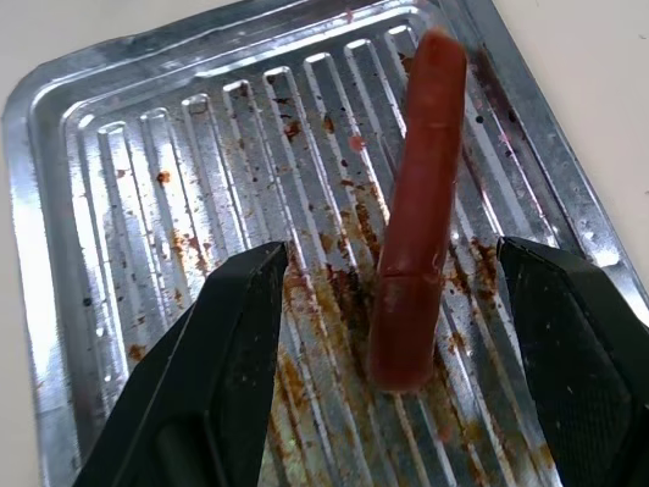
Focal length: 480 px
the depth at the dark red sausage in inches? A rough figure will do. Digits only.
5
what is distance between the ribbed silver tray and the dark red sausage
Use inches. A rough figure will do. Digits only.
4
Can u tell how long the dark red sausage is
Use inches. A rough figure will do. Digits only.
4
